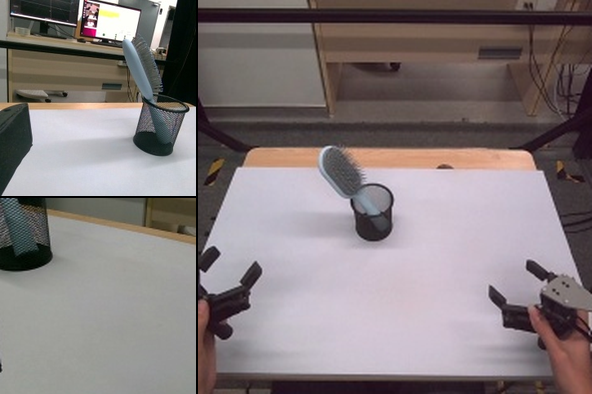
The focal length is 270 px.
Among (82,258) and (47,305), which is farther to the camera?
(82,258)

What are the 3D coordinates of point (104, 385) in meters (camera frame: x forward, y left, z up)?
(0.197, -0.005, -0.065)

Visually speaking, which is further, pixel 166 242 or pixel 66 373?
pixel 166 242

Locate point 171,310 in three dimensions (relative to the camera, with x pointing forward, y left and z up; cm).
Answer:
(27.7, -7.5, -1.5)

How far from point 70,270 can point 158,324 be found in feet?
0.48

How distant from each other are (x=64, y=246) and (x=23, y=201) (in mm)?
122

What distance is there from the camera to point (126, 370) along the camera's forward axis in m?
0.21

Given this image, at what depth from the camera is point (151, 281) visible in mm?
328

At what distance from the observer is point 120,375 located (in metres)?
0.20

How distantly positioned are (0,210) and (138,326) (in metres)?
0.20

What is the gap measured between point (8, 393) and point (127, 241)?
0.32 m

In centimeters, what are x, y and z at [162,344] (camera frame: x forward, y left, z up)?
(23.4, -5.6, -4.2)

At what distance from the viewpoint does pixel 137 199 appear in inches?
59.48

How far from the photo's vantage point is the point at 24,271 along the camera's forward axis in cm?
35.3

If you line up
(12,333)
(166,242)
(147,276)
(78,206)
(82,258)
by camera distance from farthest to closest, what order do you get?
1. (78,206)
2. (166,242)
3. (82,258)
4. (147,276)
5. (12,333)

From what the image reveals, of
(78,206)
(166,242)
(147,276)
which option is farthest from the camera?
(78,206)

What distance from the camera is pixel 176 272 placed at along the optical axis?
0.35 meters

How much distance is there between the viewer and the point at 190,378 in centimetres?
20.2

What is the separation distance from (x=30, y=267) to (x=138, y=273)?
0.14 m

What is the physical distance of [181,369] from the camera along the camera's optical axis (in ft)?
0.69

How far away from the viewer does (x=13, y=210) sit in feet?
1.03

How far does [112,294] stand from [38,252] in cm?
11.9

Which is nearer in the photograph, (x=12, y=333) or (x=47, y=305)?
(x=12, y=333)
